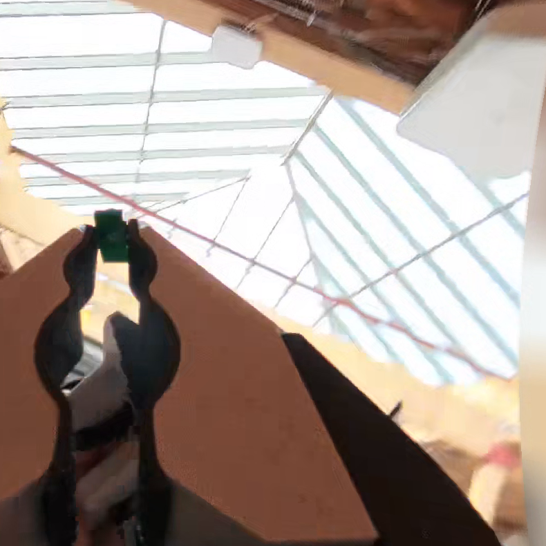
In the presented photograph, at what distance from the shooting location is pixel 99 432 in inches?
9.99

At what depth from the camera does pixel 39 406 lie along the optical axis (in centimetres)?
7.5

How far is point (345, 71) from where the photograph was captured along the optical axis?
2802 mm

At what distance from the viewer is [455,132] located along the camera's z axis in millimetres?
2550

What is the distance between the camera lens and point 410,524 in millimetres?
73

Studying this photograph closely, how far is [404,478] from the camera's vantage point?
78 mm

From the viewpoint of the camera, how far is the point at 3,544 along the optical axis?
0.061 metres

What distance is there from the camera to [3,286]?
0.098 metres
